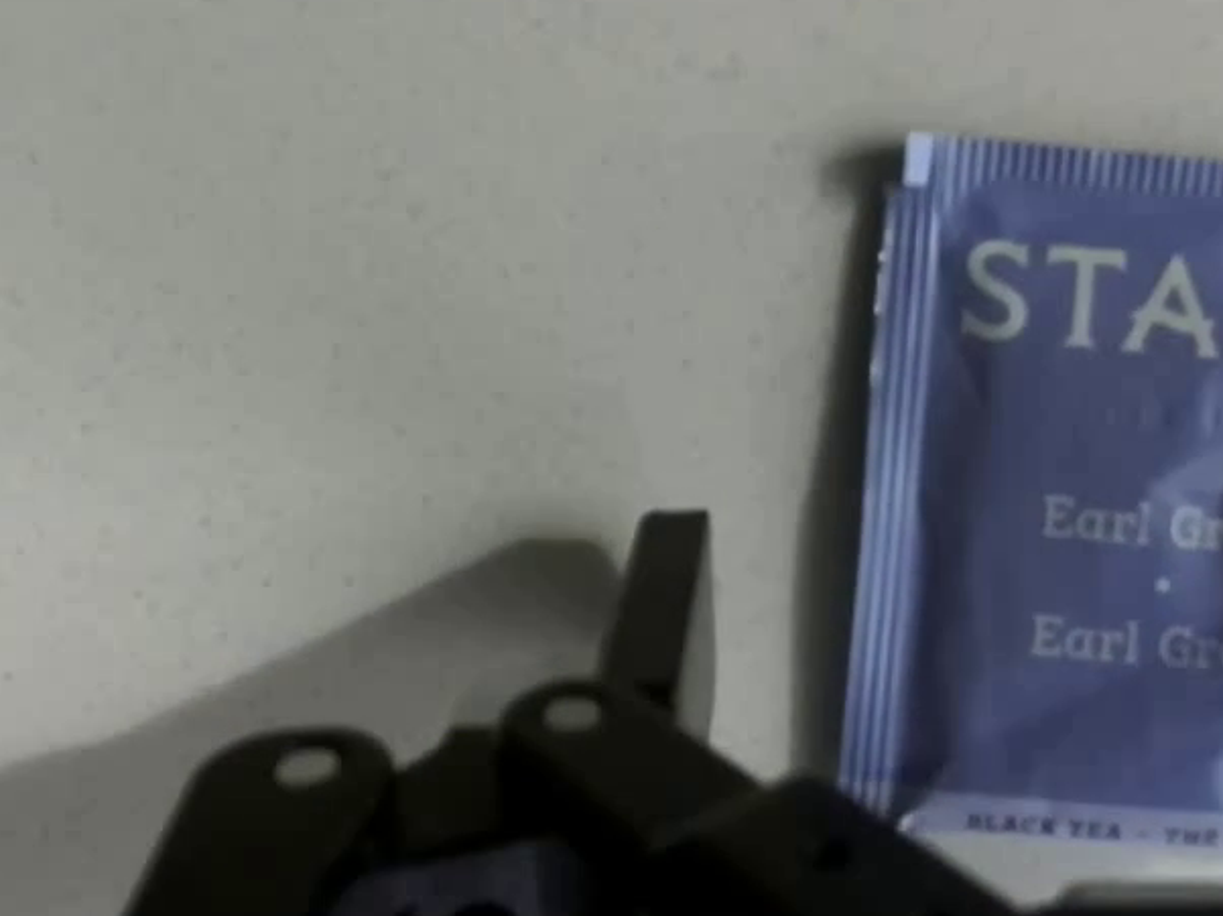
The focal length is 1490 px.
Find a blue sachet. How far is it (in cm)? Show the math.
Position in the image: (1156, 458)
Endpoints: (1126, 844), (1189, 158)
Span in pixels = sqrt((1189 - 1126)**2 + (844 - 158)**2) = 689 px
Actual span ~ 7.5 cm
Depth = focal length * actual span / span in pixels = 1490 * 7.5 / 689 = 16.2 cm
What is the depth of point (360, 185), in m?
0.161
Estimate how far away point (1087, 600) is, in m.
0.162
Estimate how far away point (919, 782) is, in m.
0.163
